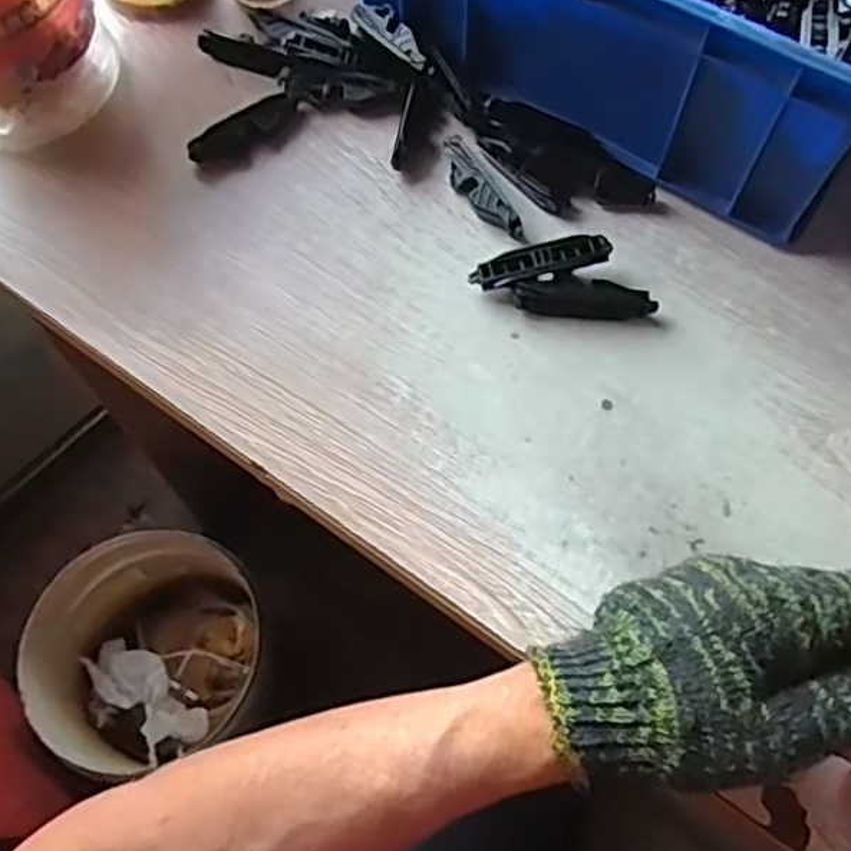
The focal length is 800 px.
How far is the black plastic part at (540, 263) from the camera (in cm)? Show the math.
Edge pixels: (467, 278), (612, 245)
Real size ≈ 8.5 cm
Apparent size = √((612 − 467)² + (278 − 245)²) = 149 px
Depth = focal length × real size / apparent size = 800 × 8.5 / 149 = 45.6 cm
